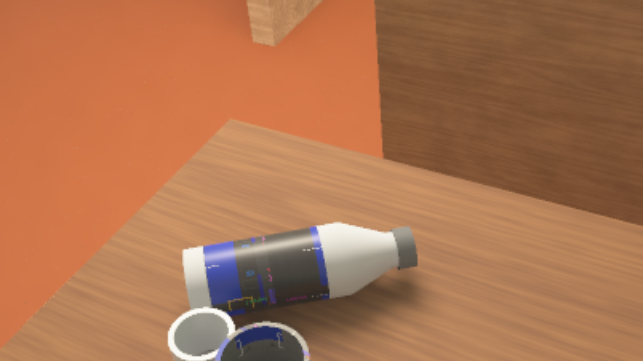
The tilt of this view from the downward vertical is 50°.
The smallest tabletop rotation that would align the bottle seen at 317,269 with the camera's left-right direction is 10°.
